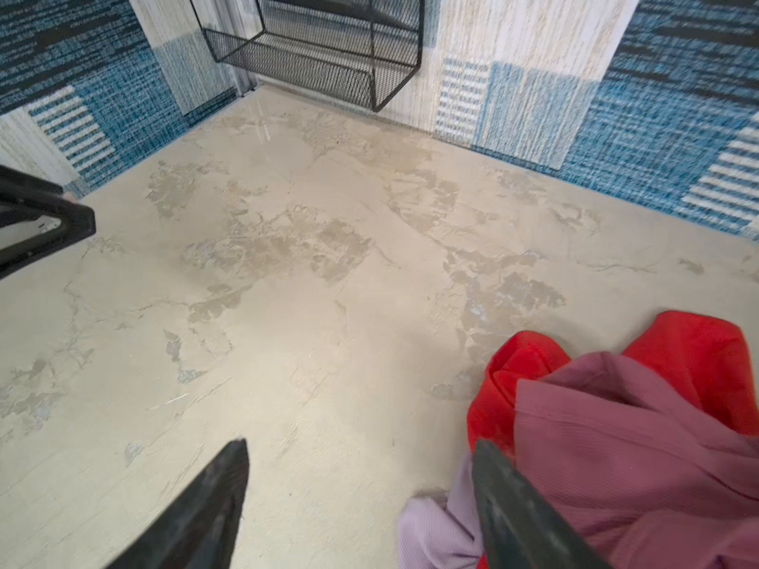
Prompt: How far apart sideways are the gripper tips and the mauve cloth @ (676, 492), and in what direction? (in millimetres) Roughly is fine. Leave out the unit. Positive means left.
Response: -142

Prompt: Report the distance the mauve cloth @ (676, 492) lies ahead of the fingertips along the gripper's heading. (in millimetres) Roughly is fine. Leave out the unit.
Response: 24

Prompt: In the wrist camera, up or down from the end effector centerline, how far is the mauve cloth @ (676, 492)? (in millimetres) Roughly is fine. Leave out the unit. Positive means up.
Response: -56

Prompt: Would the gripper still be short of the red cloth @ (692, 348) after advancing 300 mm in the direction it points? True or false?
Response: false

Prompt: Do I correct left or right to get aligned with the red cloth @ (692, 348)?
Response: right

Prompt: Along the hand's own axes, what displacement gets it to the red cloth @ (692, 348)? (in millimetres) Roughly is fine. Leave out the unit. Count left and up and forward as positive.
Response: [-293, -88, 159]

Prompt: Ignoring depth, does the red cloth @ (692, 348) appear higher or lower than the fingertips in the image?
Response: higher

